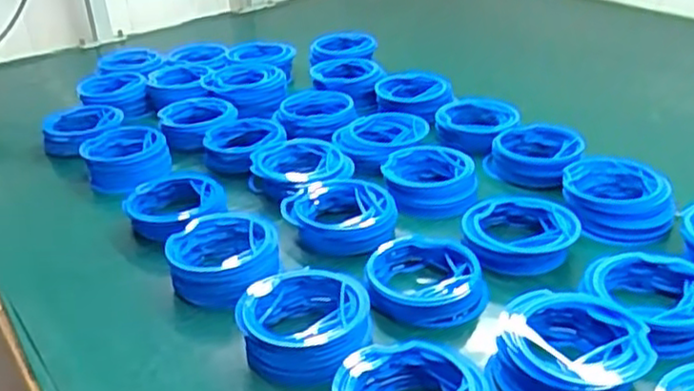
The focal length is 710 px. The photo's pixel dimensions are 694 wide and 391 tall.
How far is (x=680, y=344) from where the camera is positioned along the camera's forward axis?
1.772 feet

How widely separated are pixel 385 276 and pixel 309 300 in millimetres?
80

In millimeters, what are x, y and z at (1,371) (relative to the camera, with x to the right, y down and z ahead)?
(-729, 371, 1505)

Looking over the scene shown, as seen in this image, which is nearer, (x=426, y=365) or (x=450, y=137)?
(x=426, y=365)

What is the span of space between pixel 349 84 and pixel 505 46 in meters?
0.907

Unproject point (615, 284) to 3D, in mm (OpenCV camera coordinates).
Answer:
(227, 75, 603)

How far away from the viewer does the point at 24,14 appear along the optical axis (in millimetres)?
1133

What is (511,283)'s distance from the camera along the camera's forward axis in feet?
2.129

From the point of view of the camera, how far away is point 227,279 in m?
0.612

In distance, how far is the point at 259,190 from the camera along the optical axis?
0.798 meters

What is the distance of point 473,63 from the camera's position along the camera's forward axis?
1.772m

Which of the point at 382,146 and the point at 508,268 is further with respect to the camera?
the point at 382,146

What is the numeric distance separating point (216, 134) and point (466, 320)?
0.411m

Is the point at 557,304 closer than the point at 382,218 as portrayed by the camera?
Yes

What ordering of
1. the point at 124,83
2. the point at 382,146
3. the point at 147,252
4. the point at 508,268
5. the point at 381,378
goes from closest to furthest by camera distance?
the point at 381,378
the point at 508,268
the point at 147,252
the point at 382,146
the point at 124,83

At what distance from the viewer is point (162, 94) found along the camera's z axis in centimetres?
100.0

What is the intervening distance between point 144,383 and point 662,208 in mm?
491

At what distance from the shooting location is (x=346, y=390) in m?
0.493

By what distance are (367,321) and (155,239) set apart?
0.270m

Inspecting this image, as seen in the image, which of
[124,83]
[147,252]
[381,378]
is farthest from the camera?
[124,83]

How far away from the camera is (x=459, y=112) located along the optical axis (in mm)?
921

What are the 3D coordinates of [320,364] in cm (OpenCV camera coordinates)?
(-1.9, 12.4, 52.4)

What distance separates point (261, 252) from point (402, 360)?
18.5cm
